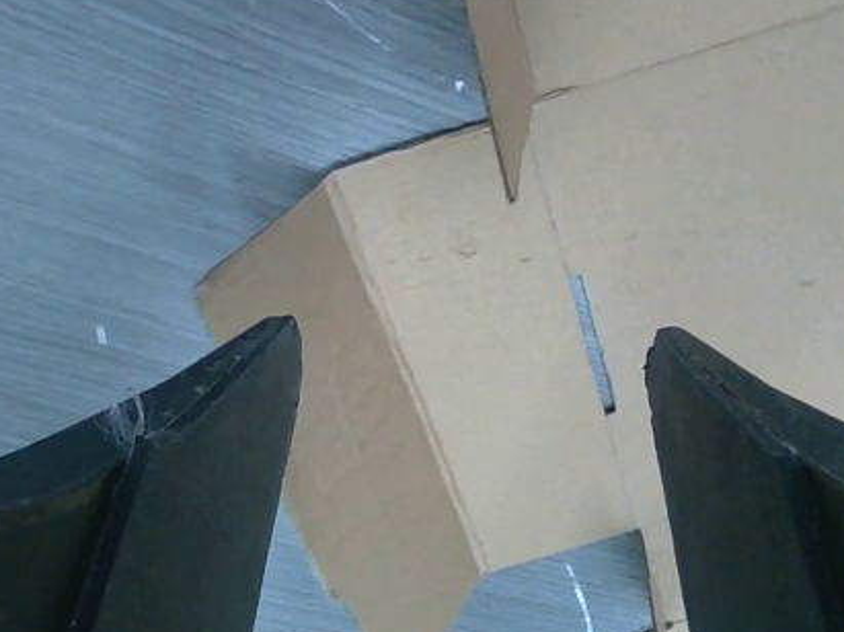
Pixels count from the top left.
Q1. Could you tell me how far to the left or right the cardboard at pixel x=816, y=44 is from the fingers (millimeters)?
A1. right by 106 millimeters

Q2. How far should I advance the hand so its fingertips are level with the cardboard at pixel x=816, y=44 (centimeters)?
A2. 12.2 centimeters

